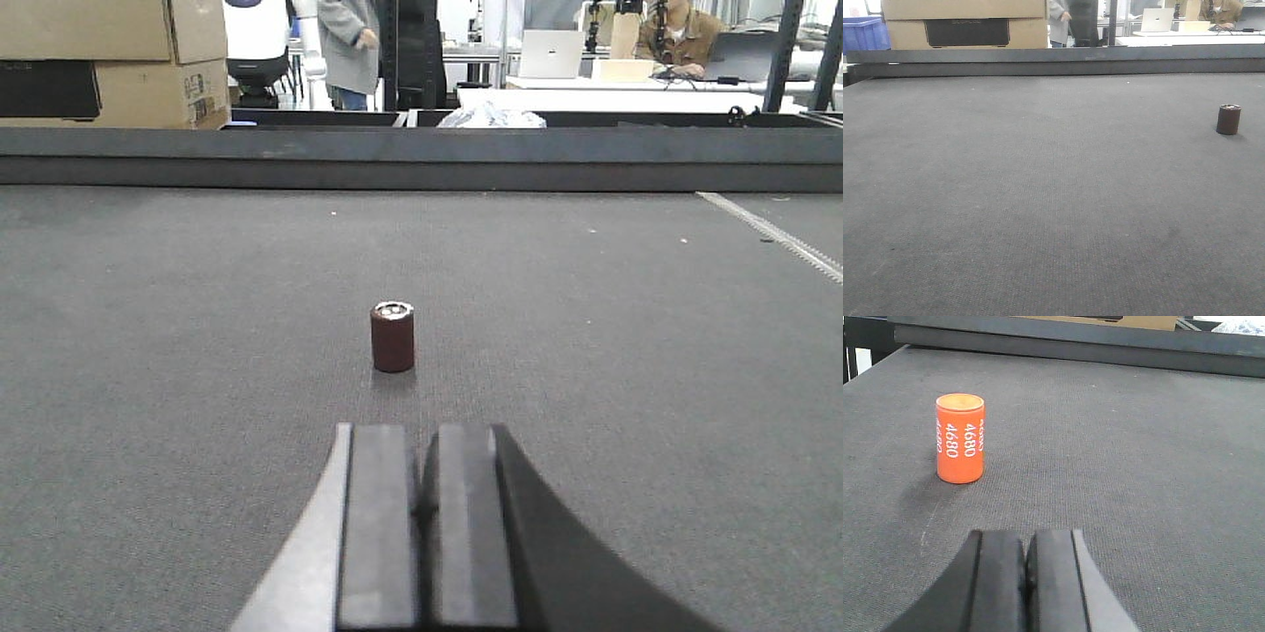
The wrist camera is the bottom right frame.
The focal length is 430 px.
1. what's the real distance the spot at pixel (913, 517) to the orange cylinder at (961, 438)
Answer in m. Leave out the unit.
0.084
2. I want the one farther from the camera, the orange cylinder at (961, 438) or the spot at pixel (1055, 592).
orange cylinder at (961, 438)
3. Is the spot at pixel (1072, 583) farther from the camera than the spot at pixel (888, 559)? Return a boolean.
False
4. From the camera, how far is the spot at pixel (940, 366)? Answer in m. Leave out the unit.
0.788
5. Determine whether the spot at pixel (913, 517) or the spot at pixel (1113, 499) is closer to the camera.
spot at pixel (913, 517)
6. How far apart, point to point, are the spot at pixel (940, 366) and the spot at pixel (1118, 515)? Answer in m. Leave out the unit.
0.520
